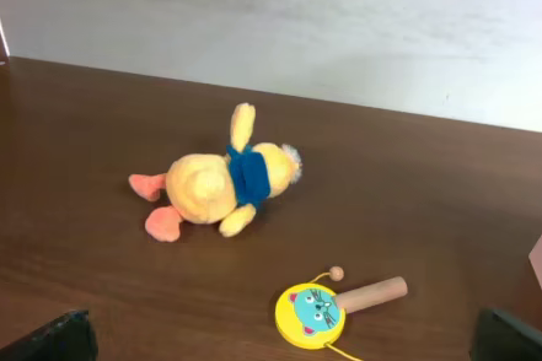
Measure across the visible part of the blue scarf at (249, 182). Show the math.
Real size ≈ 5.2 cm
Endpoints: (244, 149), (254, 206)
Apparent size = √((254 - 244)² + (206 - 149)²) = 58 px
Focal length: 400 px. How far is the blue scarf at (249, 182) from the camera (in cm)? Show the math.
Distance = focal length × real size / apparent size = 400 × 5.2 / 58 = 35.9 cm
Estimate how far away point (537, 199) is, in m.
0.444
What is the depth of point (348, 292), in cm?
29.8
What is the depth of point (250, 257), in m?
0.334
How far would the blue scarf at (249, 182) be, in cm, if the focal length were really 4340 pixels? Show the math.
Distance = focal length × real size / apparent size = 4340 × 5.2 / 58 = 389.1 cm
